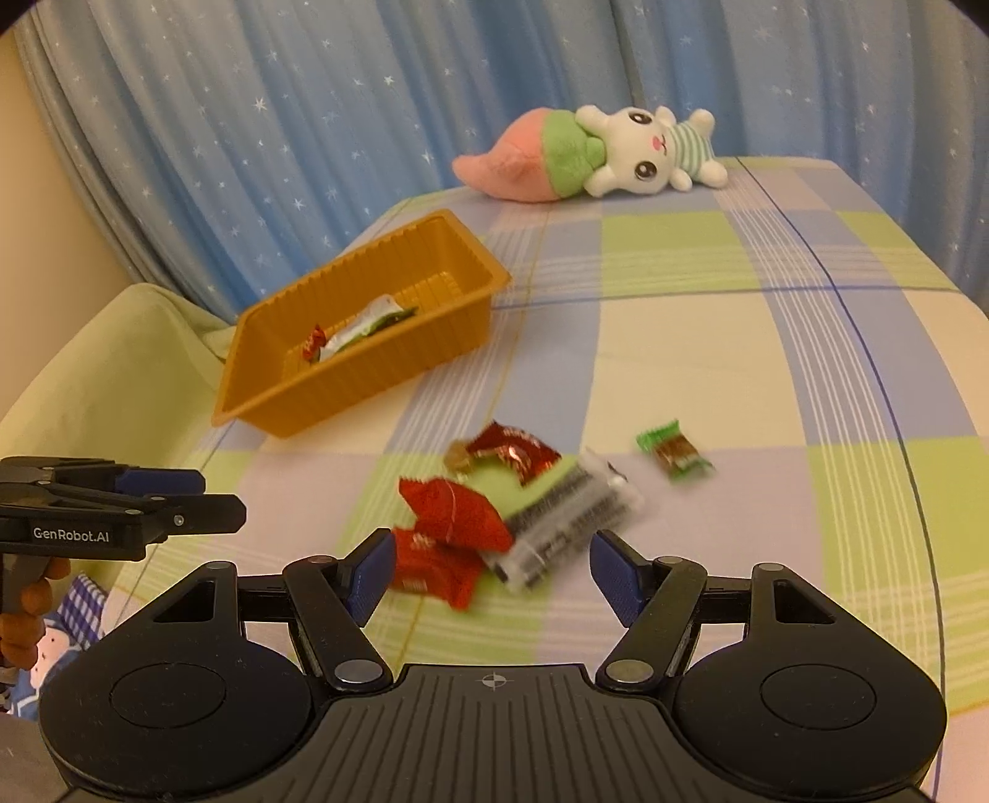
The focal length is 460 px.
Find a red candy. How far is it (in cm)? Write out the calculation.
Location: (455, 514)
Opposite edges: (444, 543), (466, 487)
Span in pixels = sqrt((466 - 444)^2 + (543 - 487)^2) = 60 px
True span: about 3.2 cm
Depth = focal length * true span / span in pixels = 460 * 3.2 / 60 = 24.5 cm
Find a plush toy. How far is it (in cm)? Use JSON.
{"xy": [551, 154], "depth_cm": 49.9}
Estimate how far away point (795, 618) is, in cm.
7.0
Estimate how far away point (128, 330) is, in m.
0.976
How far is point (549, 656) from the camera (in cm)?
20.7
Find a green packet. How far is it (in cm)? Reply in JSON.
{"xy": [674, 453], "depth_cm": 25.1}
